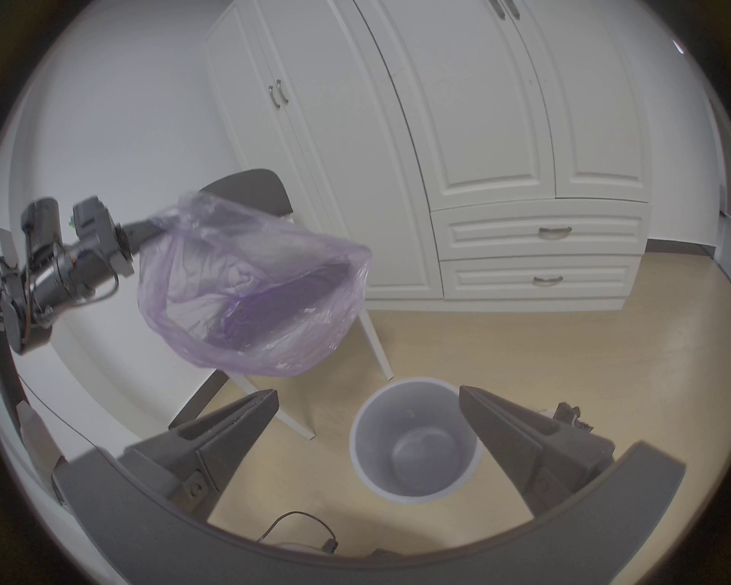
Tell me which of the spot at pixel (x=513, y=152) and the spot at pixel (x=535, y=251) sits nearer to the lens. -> Depth-wise, of the spot at pixel (x=513, y=152) and the spot at pixel (x=535, y=251), the nearer is the spot at pixel (x=513, y=152).
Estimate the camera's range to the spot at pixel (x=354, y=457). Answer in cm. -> Seen from the camera, the spot at pixel (x=354, y=457) lies at a depth of 27.5cm.
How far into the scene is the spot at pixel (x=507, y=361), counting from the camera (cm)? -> Relative to the camera, the spot at pixel (x=507, y=361) sits at a depth of 54.4cm.
